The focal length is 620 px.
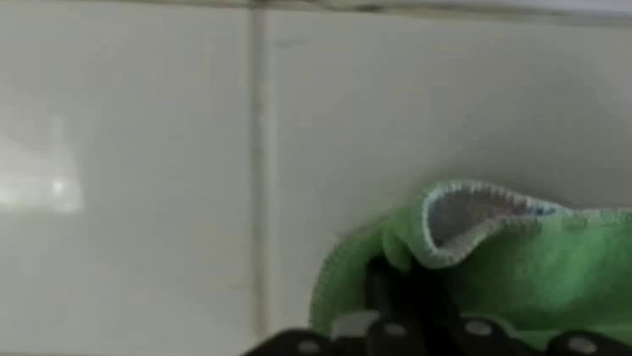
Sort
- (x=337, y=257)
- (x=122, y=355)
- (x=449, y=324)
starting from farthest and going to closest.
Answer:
(x=122, y=355), (x=337, y=257), (x=449, y=324)

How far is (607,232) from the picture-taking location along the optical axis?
16.6 cm

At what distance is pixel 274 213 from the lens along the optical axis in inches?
6.69

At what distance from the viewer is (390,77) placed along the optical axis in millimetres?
154

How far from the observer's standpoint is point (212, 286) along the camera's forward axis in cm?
18.1

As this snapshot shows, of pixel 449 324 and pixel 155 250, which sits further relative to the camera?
pixel 155 250

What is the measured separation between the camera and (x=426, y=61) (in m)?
0.15

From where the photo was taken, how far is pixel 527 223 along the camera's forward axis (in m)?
0.16

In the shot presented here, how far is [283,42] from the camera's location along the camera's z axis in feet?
0.49

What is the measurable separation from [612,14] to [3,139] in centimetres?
14.9

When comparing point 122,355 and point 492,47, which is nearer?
point 492,47

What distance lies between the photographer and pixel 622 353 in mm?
117

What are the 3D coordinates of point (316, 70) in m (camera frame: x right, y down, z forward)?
(0.000, -0.026, 0.152)

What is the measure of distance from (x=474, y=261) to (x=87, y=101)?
0.346ft

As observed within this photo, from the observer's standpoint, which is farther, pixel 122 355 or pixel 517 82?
pixel 122 355

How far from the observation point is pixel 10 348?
0.19 m

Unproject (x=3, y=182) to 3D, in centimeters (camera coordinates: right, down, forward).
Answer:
(-8.3, 0.1, 16.3)

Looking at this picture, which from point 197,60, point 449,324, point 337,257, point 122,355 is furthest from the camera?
point 122,355

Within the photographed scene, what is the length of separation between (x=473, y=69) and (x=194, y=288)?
0.10 meters

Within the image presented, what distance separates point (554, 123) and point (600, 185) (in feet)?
0.08

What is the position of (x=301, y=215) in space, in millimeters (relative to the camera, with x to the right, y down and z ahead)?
(-4, 10, 171)

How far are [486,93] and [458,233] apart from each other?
0.118 ft

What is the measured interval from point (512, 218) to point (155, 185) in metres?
0.09
